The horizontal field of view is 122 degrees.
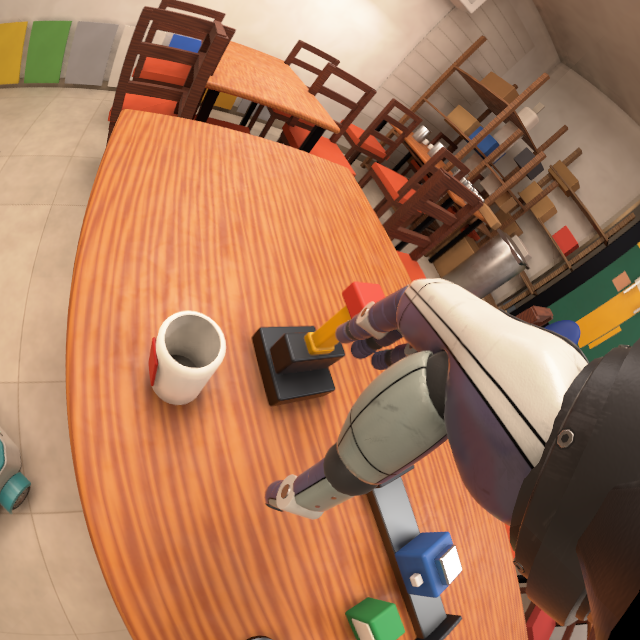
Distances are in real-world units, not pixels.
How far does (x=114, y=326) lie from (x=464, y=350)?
400 millimetres

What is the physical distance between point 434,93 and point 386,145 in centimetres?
92.0

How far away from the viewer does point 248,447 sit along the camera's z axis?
35.7 centimetres

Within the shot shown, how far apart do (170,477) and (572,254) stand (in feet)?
13.159

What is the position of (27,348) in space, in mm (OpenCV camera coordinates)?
(-1068, 104, 725)

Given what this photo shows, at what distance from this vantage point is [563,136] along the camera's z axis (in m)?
2.375

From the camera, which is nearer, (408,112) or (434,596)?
(434,596)

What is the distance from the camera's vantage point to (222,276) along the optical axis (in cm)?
46.9

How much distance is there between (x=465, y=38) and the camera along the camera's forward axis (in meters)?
1.905

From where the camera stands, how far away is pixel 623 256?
1800mm

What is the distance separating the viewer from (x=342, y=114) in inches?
106.46

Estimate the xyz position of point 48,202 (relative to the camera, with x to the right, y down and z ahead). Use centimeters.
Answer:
(-135.1, -58.5, 98.1)

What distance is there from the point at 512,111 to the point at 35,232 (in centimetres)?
343.6

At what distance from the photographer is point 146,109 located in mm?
951

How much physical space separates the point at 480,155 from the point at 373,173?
144.3 centimetres

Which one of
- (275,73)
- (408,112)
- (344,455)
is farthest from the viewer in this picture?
(408,112)

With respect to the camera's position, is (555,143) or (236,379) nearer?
(236,379)

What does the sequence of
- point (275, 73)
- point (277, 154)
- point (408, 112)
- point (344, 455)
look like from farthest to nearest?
point (408, 112) → point (275, 73) → point (277, 154) → point (344, 455)

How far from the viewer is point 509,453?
4.6 cm

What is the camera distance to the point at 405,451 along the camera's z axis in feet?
0.259

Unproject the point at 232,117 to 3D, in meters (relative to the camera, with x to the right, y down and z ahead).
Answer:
(-0.821, -1.899, 2.298)

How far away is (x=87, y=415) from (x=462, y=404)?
370mm

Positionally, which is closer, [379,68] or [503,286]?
[379,68]
